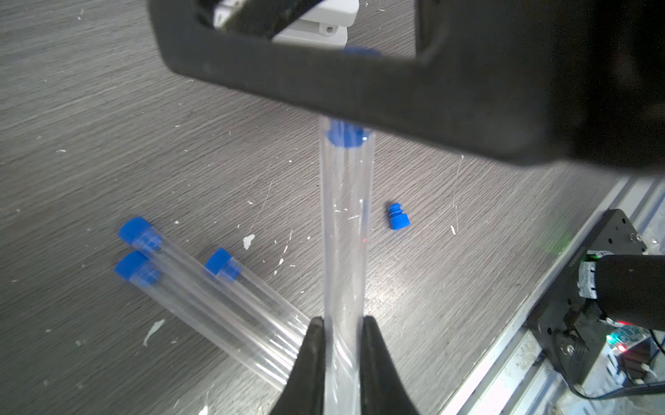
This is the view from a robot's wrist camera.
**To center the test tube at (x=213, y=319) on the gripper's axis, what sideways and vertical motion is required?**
left by 0.083 meters, down by 0.050 meters

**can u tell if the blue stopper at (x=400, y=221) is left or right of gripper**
right

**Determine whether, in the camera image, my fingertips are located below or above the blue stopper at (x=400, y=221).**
below

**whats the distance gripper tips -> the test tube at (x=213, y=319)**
0.107 meters

